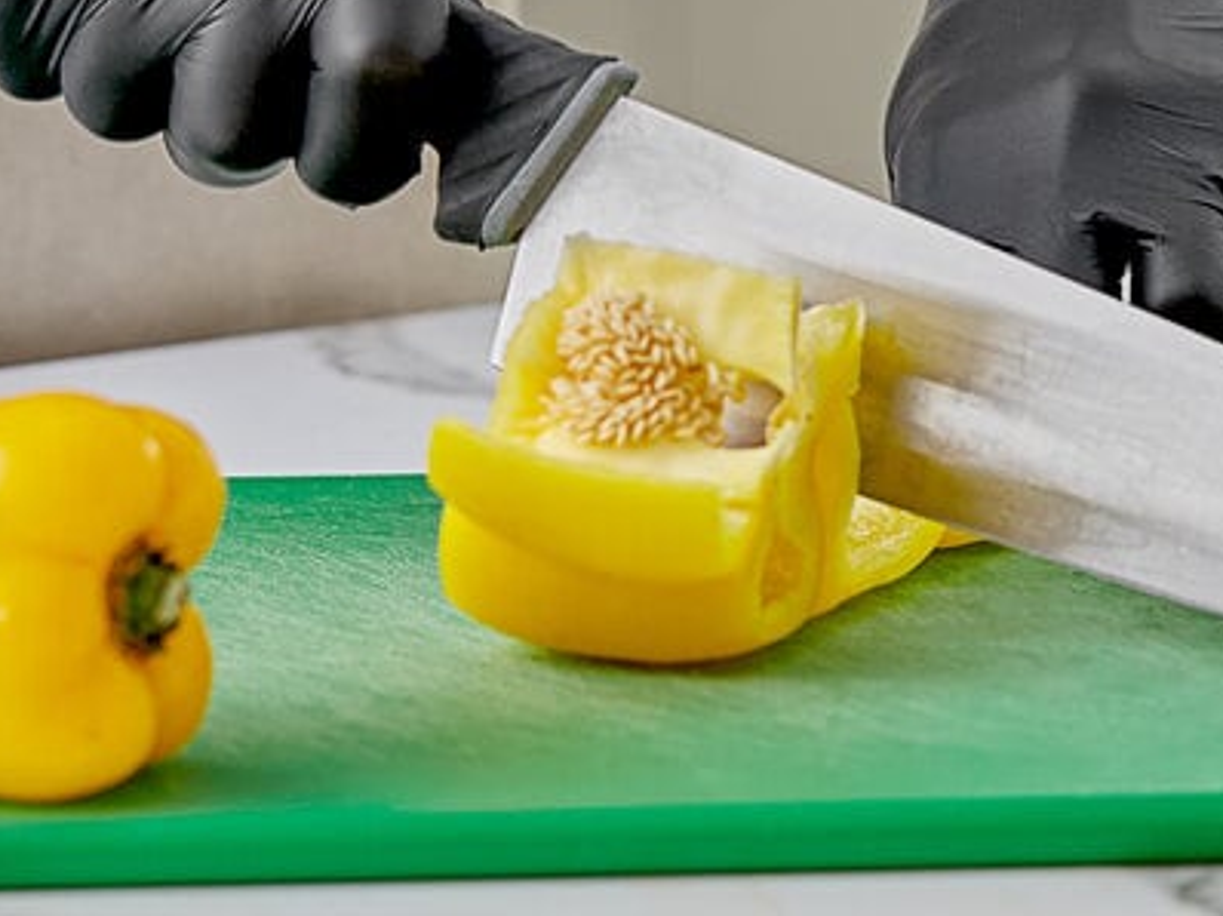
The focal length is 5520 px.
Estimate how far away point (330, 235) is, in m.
1.274
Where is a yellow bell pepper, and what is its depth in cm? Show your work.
Location: (668, 468)
Edge pixels: (440, 524), (852, 425)
Apparent size = √((852 - 440)² + (524 - 425)²) = 424 px
Physical size ≈ 7.6 cm
Depth = focal length × physical size / apparent size = 5520 × 7.6 / 424 = 98.9 cm
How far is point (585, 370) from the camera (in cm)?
99.7
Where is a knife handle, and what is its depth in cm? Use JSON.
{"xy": [468, 115], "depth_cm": 101.5}
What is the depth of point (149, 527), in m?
0.932
